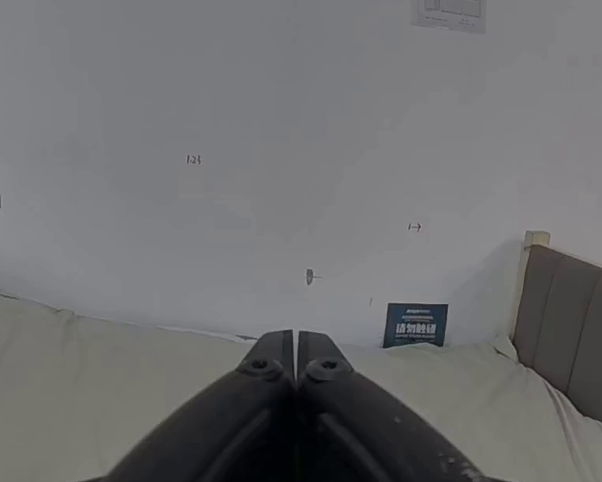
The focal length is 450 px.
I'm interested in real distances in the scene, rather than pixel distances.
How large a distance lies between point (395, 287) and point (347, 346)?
0.688ft

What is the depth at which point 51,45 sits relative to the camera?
1098mm

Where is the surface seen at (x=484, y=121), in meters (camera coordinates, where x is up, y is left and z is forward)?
(0.318, -0.515, 1.141)

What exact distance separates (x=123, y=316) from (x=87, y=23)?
859 mm

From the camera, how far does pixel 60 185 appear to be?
3.849 ft

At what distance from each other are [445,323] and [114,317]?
95.1 centimetres

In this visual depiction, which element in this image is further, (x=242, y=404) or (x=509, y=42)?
(x=509, y=42)

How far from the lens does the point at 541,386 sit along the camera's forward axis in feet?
2.90

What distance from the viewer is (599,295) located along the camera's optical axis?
2.558 ft

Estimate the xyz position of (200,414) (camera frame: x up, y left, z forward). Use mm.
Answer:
(-34, 19, 81)

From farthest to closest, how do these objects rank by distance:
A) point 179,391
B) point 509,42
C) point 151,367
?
point 509,42, point 151,367, point 179,391

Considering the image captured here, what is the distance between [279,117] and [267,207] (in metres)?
0.24

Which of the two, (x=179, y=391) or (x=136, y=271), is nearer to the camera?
(x=179, y=391)

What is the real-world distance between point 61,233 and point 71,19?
0.64 m

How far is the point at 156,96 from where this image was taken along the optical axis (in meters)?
1.13

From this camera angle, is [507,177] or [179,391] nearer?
[179,391]

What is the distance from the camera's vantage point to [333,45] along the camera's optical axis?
110.4 cm

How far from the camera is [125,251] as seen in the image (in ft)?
3.95

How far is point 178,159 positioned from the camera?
1.16 m

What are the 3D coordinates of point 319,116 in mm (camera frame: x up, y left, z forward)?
(327, -48, 1139)

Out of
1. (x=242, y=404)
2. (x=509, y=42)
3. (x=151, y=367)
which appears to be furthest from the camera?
(x=509, y=42)

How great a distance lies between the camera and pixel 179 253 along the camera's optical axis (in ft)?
3.95

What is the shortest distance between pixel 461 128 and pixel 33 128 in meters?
1.25
